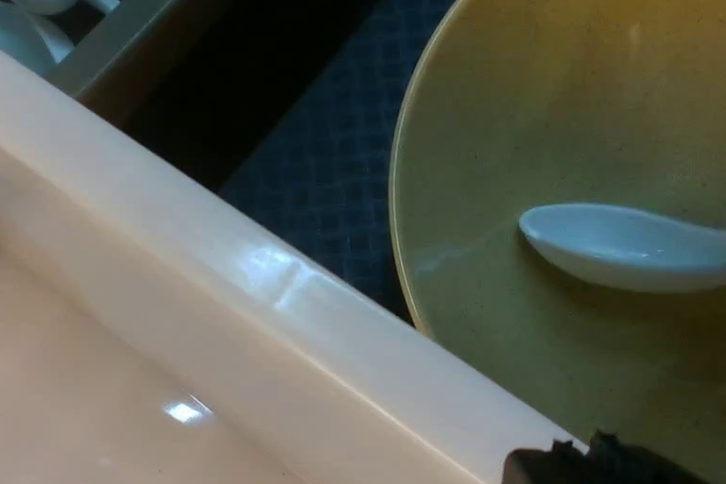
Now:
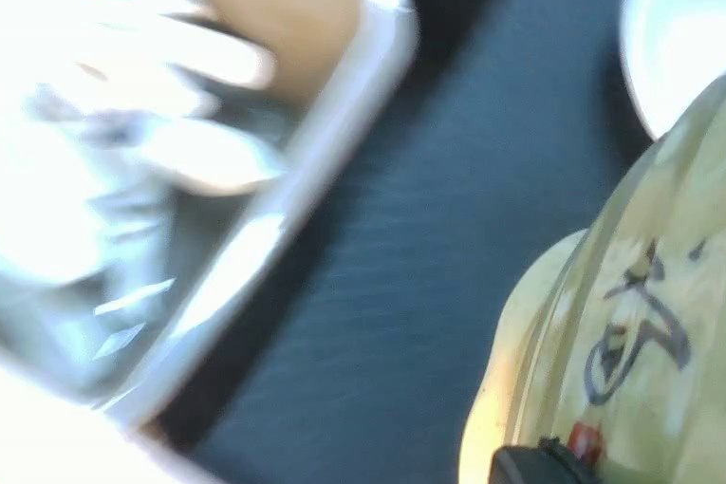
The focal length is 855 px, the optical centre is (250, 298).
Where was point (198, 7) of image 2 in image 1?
out of view
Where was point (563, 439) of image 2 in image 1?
moved
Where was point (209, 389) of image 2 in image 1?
[251, 152]
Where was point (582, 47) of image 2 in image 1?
out of view
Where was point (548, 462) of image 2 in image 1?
on the gripper
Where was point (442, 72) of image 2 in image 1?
out of view
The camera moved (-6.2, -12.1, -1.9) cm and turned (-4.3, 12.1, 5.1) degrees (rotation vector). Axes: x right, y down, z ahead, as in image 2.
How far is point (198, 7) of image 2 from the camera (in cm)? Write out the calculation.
Same point in image 1: out of view, so can't triangulate
Depth ≈ 35.1 cm
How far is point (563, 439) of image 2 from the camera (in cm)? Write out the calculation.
Same point in image 1: it moved, so can't triangulate
Depth ≈ 11.9 cm
